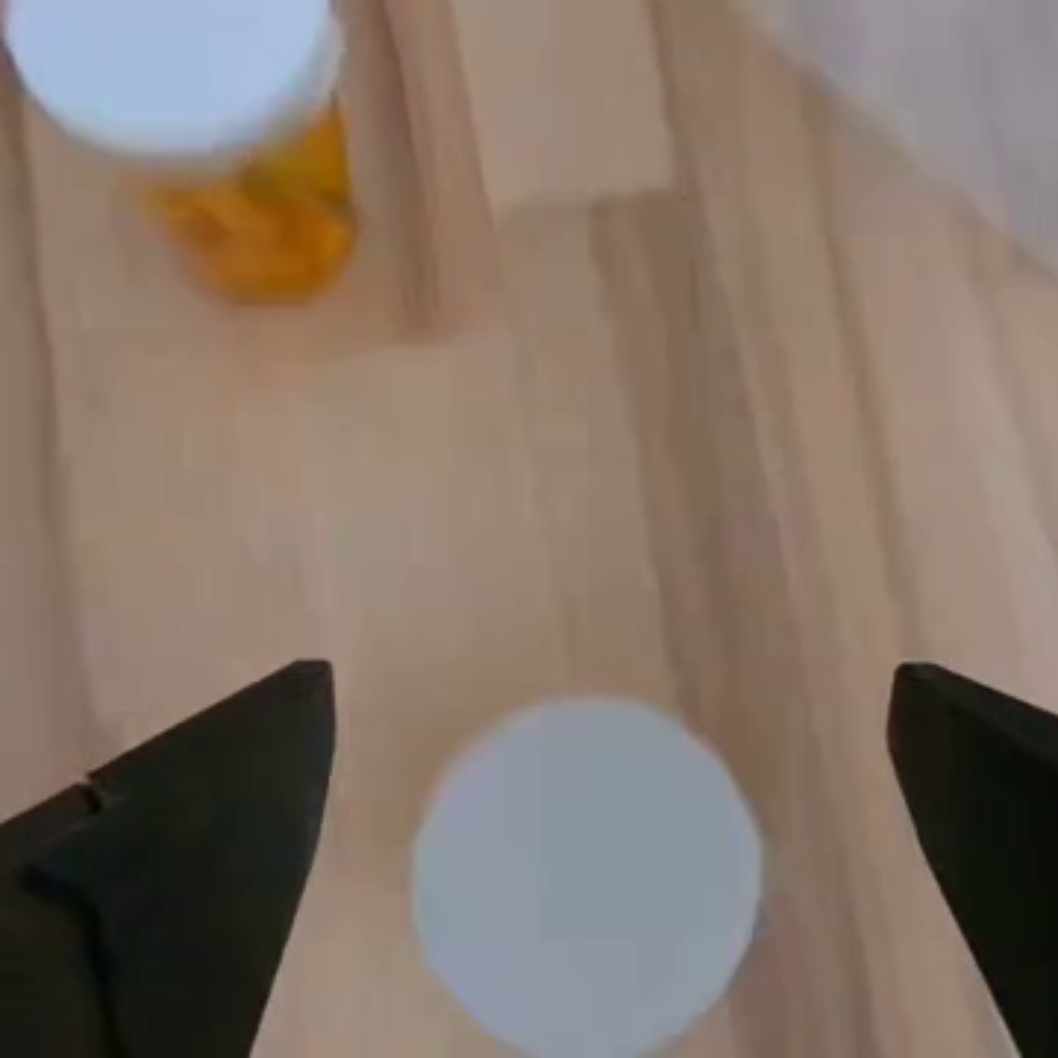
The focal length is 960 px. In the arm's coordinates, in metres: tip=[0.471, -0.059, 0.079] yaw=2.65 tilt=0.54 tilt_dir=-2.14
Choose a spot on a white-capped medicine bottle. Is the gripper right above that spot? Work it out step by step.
White-capped medicine bottle: pixel (586, 871)
Going straight down, the gripper lands at: (611, 700)
Offset right in the picture ≈ -0.004 m
Offset up in the picture ≈ -0.022 m
Picture right, in the arm's axes = (cos(yaw), sin(yaw)) = (cos(2.65), sin(2.65)) = (-0.882, 0.472)
Picture up, in the arm's axes = (-sin(yaw), cos(yaw)) = (-0.472, -0.882)
Move = offset right × picture right + offset up × picture up = -0.004 × (-0.882, 0.472) + (-0.022) × (-0.472, -0.882) = (0.014, 0.018) m
Goal = tip + move = (0.471, -0.059) + (0.014, 0.018) = (0.485, -0.041) m
Length of the move = √(0.014² + 0.018²) = 0.023 m
Lined up (within 0.02 m)? 0.023 ≥ 0.02, so no
